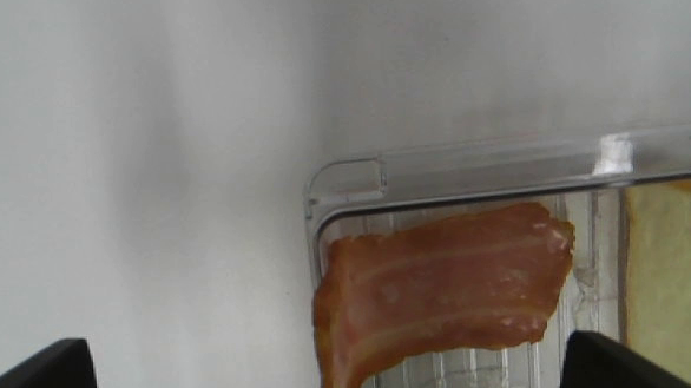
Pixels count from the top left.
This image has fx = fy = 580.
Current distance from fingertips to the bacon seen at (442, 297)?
approximately 85mm
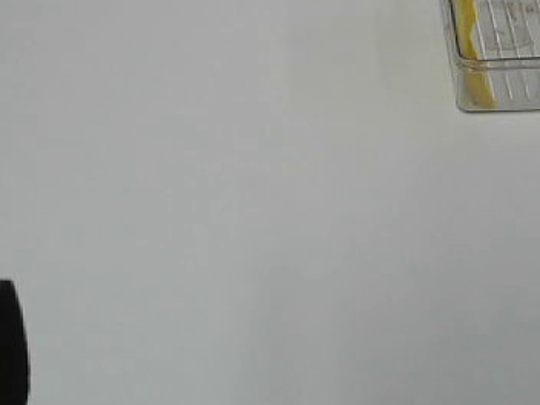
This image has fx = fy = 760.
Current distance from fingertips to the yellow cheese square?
approximately 377mm
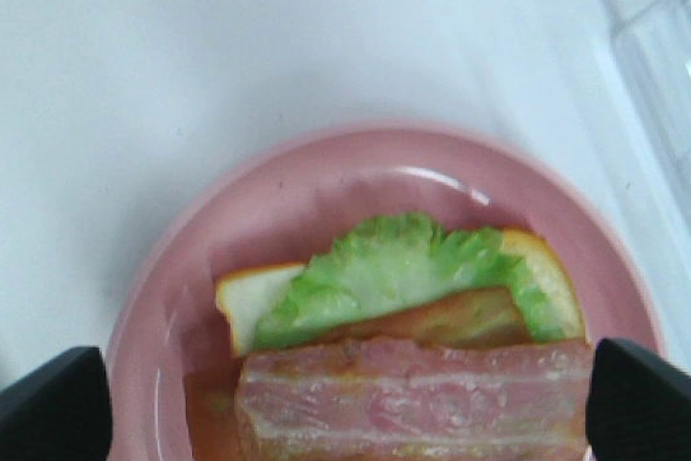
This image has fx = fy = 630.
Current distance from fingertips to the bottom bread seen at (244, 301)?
approximately 105mm
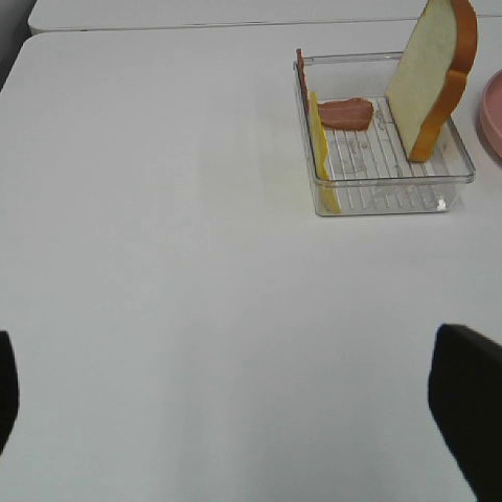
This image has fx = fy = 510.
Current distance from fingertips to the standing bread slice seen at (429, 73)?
approximately 431mm
